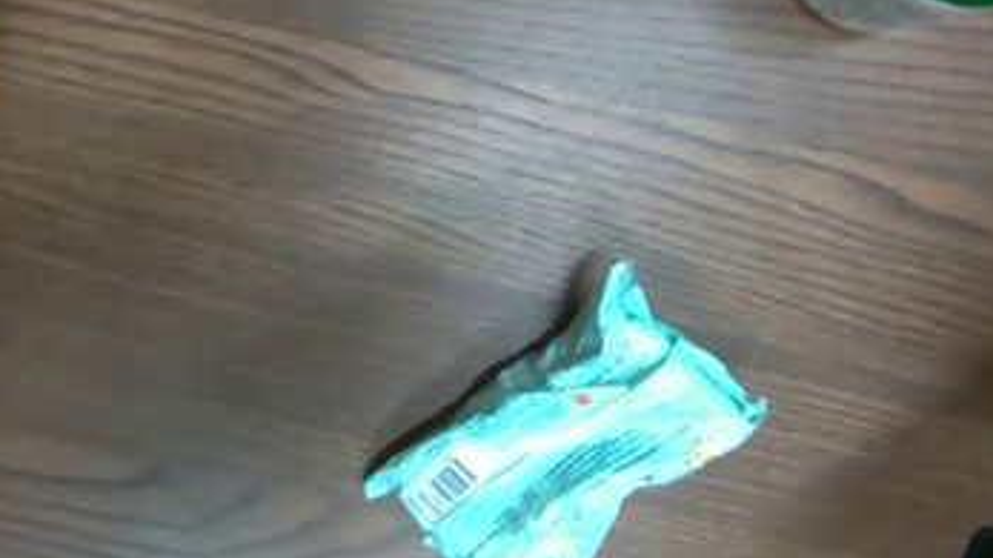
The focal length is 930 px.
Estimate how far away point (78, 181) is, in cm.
32.9
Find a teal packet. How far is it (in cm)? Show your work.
Position in the image: (610, 413)
Opposite edges: (498, 377), (620, 509)
Size in pixels = √((620 - 498)² + (509 - 377)²) = 180 px
True size ≈ 6.1 cm
Depth = focal length × true size / size in pixels = 930 × 6.1 / 180 = 31.5 cm
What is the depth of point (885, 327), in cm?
33.8
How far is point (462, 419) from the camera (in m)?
0.327
